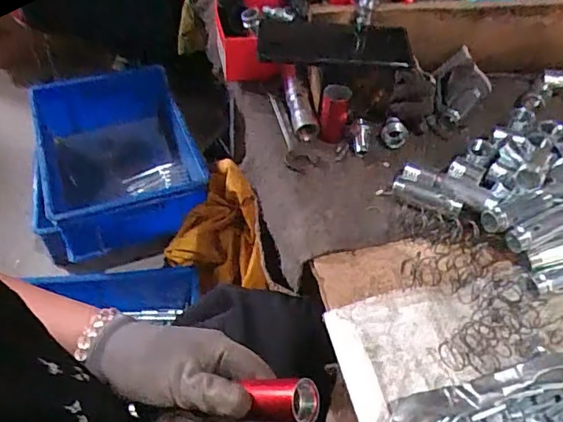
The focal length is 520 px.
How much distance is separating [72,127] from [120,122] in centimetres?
10.8

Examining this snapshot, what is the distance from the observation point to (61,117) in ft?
3.819

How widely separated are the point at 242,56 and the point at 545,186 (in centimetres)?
36.2

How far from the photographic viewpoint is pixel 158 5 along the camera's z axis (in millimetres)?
1223

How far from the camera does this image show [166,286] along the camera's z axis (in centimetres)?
100.9

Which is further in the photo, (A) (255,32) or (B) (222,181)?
(B) (222,181)

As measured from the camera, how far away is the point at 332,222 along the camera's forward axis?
0.494 meters

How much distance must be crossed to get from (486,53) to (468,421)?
0.505 meters

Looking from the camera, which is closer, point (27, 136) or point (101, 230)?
point (101, 230)

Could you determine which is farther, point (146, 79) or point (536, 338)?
point (146, 79)

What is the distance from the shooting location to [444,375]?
16.57 inches

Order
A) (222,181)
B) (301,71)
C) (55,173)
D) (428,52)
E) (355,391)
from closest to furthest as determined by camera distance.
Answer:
1. (355,391)
2. (301,71)
3. (428,52)
4. (222,181)
5. (55,173)

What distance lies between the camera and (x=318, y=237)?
499mm

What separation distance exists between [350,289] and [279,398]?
15.2 cm

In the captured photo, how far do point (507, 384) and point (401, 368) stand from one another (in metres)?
0.080

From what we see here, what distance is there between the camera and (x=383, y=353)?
0.430 m

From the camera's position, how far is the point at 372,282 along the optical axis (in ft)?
1.576

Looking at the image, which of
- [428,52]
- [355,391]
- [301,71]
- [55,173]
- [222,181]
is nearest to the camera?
[355,391]

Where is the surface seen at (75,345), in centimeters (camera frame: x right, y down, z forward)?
(-15.5, 10.1, 38.9)

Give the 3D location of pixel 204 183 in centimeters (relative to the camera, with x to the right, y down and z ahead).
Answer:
(-15.2, -5.5, 101.8)

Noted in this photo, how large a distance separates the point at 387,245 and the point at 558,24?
39.7cm

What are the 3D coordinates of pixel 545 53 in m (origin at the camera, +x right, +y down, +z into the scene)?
(0.361, -0.215, 0.705)

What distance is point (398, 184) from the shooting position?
0.529 meters
